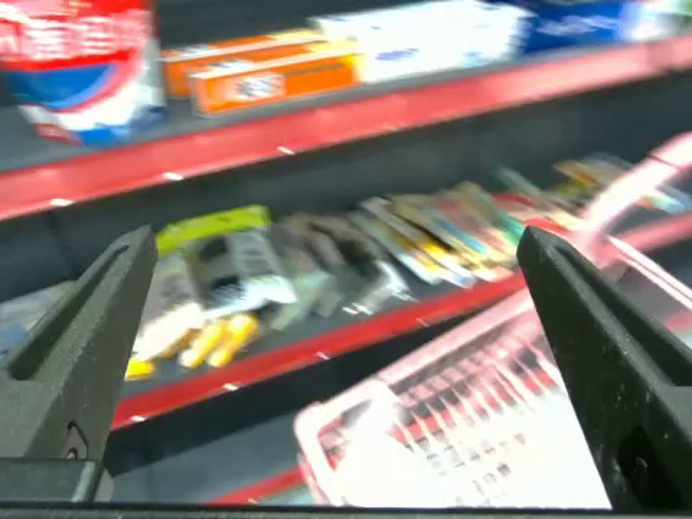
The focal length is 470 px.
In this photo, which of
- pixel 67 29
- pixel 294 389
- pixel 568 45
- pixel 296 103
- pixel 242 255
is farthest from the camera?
pixel 294 389

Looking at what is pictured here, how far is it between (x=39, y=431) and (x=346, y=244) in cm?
84.9

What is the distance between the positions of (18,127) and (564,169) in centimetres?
110.3

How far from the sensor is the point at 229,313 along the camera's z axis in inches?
29.48

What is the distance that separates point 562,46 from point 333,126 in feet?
1.108

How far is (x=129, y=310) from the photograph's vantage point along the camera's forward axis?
0.349 feet

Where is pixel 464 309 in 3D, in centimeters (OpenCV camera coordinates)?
(21.7, 9.4, 92.0)

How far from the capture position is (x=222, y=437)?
1.074 metres

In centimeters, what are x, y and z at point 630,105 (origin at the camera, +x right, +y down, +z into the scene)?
(65.0, -35.5, 117.3)

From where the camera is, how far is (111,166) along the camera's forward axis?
0.464m

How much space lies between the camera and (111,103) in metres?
0.444

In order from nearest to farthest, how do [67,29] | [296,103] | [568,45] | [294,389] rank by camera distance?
1. [67,29]
2. [296,103]
3. [568,45]
4. [294,389]

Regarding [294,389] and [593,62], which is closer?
[593,62]

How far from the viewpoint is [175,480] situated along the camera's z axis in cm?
101.3

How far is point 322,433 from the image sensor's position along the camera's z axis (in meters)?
0.478

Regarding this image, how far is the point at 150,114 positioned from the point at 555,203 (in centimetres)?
88.1

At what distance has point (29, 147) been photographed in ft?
1.526

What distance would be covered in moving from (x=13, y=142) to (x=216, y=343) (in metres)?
0.414

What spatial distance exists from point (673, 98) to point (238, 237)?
109.4 centimetres

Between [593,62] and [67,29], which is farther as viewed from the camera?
[593,62]

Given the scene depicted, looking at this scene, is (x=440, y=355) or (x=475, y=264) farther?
(x=475, y=264)

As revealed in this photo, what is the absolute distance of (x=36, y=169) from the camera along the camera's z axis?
440 millimetres

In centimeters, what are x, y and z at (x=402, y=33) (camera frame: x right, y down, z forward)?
(6.3, -26.0, 55.8)
